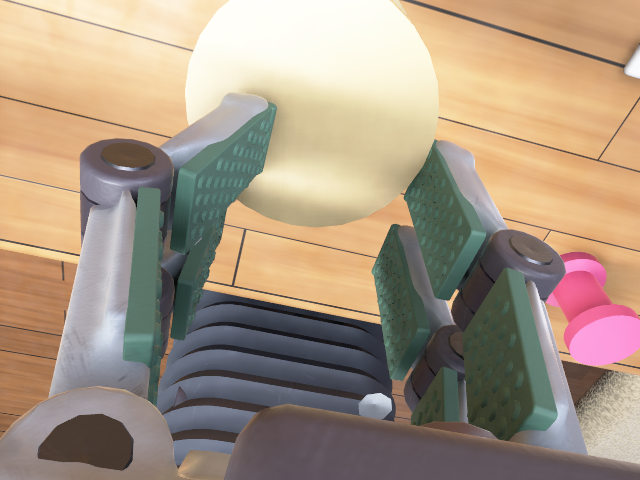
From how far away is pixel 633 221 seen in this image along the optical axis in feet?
1.61

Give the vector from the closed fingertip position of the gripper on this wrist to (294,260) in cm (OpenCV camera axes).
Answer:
(-2.6, 2.7, 38.5)

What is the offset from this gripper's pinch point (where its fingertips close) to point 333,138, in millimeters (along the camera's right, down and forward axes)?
(5, -23, -1)

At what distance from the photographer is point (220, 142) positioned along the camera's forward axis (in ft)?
0.34

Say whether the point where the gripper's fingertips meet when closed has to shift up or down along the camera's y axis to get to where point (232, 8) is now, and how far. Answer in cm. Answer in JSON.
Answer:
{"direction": "up", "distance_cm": 5.2}

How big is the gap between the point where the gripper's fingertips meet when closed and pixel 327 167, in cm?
1.6

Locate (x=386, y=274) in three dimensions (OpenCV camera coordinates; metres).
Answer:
(0.020, 0.010, 0.150)

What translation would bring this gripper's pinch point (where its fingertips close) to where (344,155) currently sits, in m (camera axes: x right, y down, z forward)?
(0.008, -0.018, 0.001)

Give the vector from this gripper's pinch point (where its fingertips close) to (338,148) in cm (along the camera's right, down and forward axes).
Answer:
(0.6, -2.0, 0.0)

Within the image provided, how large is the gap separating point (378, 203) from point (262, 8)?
60 millimetres

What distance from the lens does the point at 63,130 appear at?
0.43 m

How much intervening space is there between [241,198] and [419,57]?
2.48 inches

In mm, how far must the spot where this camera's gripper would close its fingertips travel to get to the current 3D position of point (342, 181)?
15

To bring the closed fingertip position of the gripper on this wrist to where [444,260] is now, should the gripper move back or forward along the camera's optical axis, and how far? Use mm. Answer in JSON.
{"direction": "back", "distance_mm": 23}

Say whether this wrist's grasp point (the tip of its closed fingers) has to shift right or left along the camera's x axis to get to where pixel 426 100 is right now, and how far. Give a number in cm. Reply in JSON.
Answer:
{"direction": "right", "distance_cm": 2.8}

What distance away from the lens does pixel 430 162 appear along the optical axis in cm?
13.4

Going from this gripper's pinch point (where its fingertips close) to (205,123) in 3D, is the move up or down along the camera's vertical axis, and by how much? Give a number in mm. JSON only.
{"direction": "up", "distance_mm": 21}

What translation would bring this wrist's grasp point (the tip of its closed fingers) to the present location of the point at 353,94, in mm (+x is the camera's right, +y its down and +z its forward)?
(10, -33, -7)

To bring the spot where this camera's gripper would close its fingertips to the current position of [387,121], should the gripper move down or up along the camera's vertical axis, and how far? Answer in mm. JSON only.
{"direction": "up", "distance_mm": 26}

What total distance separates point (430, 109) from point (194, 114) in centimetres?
6.3
